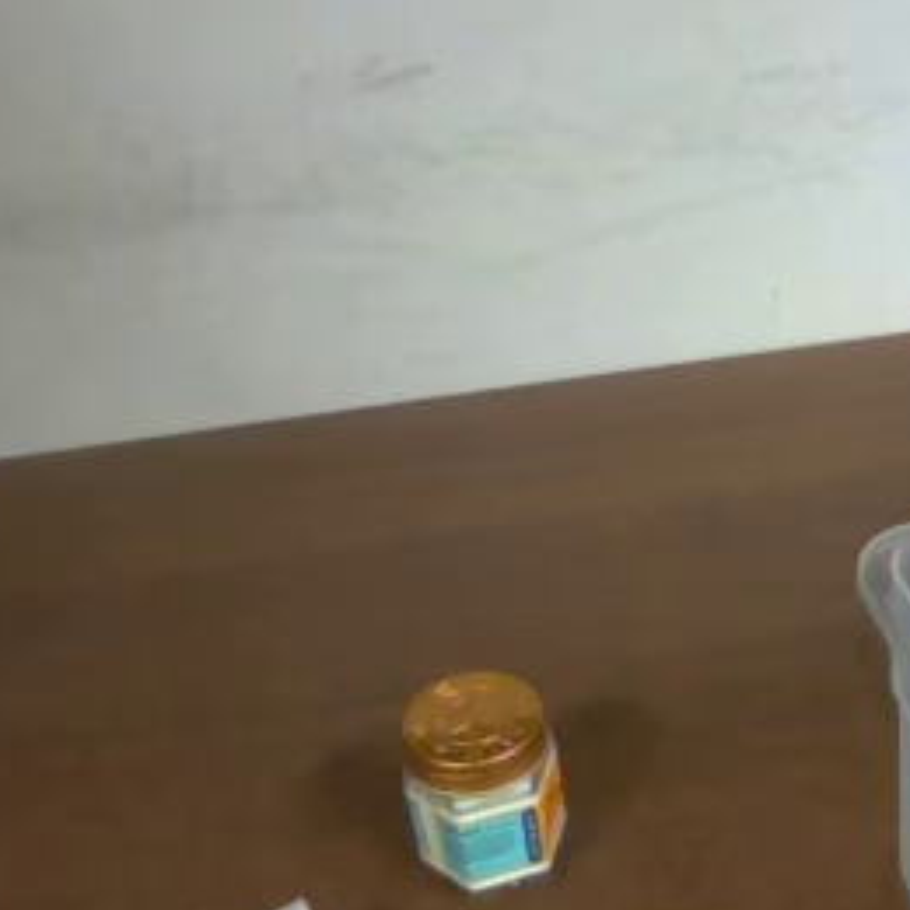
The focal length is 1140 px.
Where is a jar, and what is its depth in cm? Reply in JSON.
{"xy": [488, 810], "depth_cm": 30.7}
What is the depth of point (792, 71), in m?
0.573
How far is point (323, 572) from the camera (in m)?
0.495
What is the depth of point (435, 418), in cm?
61.8
